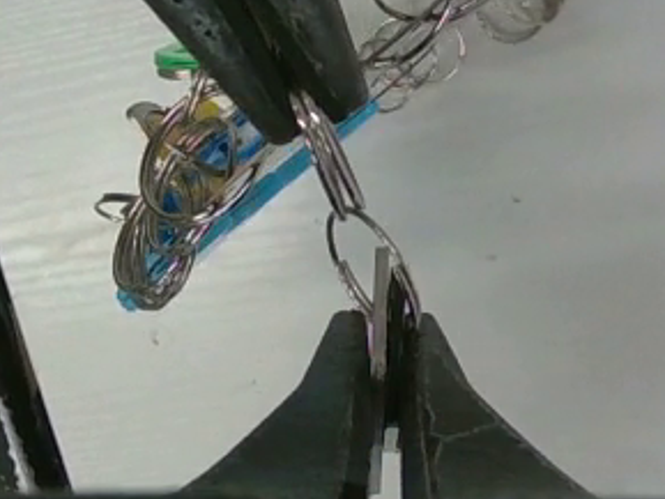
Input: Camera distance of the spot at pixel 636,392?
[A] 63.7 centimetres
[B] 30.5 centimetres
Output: B
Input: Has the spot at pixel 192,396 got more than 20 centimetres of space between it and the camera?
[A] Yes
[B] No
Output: A
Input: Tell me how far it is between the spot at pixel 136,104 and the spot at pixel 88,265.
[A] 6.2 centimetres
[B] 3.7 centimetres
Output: A
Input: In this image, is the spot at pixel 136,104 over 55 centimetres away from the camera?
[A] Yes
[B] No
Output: B
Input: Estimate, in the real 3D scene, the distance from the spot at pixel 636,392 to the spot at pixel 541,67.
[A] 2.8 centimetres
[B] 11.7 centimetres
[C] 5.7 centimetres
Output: B
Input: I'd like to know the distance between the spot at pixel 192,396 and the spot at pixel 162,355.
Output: 1.8 centimetres
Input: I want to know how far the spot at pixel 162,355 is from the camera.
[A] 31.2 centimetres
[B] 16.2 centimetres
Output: A
